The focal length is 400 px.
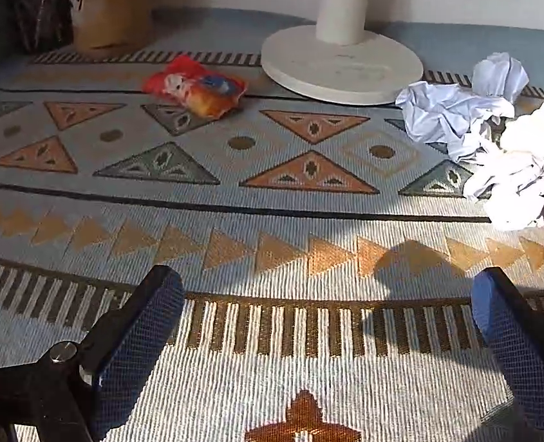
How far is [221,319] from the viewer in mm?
179

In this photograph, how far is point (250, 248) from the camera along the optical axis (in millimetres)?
209

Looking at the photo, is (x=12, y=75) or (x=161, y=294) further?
(x=12, y=75)

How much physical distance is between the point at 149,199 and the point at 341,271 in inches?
4.68

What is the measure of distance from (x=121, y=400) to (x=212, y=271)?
0.12 m

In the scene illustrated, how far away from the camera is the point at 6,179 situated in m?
0.23

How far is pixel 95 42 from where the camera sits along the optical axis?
34.6cm

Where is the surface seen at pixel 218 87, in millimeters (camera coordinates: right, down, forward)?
(-42, -98, 283)

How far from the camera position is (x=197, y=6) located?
41.2 cm

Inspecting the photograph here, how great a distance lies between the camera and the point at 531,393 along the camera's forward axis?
0.07 m

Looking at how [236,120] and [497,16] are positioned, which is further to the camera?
[497,16]

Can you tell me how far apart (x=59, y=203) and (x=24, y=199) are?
1.16 inches

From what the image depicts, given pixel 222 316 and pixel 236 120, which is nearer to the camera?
pixel 222 316

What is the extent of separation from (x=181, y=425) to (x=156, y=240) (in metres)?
0.10

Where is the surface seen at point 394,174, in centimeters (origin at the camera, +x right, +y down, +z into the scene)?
(8.1, -3.0, 25.0)

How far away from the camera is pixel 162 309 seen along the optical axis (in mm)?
104

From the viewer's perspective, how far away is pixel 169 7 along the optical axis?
414 mm

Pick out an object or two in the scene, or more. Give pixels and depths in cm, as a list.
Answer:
- patterned cloth [198,439]: 14.0 cm
- red-orange snack packet [195,86]: 27.7 cm
- white desk lamp [341,63]: 32.9 cm
